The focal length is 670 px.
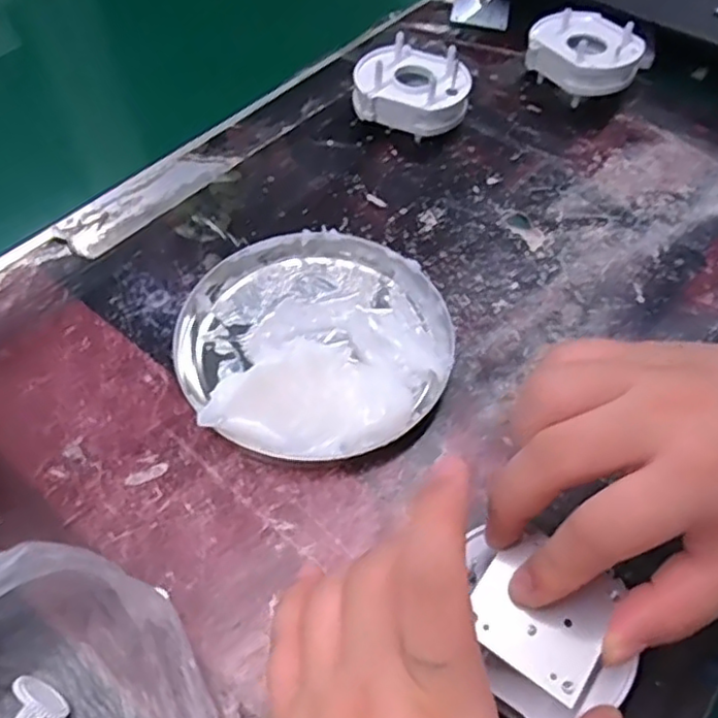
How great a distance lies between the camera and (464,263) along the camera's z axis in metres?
0.363

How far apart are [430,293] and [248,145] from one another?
158 mm

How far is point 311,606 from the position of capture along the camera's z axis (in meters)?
0.215

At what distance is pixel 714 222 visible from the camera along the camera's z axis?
1.246 feet

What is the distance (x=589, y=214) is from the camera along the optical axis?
386 mm

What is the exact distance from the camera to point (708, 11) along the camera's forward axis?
0.458 meters

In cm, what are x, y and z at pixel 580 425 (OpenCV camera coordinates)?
(6.7, 2.0, 20.2)

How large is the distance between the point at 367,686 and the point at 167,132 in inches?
35.46

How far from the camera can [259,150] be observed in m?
0.408

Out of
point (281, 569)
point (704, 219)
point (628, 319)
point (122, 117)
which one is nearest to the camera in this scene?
point (281, 569)

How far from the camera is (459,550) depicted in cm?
18.0

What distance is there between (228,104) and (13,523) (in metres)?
0.788

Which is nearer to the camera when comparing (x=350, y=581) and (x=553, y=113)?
(x=350, y=581)

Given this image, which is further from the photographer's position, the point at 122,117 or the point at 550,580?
the point at 122,117

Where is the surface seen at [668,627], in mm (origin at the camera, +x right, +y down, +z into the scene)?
(95, 82, 205)

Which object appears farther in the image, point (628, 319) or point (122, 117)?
point (122, 117)

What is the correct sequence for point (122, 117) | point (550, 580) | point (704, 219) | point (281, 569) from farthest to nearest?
point (122, 117)
point (704, 219)
point (281, 569)
point (550, 580)

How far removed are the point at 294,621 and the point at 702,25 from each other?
460 millimetres

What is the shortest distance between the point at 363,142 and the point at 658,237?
0.602 feet

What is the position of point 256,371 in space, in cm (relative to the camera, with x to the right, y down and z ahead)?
(-4.4, 0.5, 28.4)

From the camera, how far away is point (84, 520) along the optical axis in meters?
0.273

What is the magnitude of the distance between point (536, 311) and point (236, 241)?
165mm

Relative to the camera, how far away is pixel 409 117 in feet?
1.312
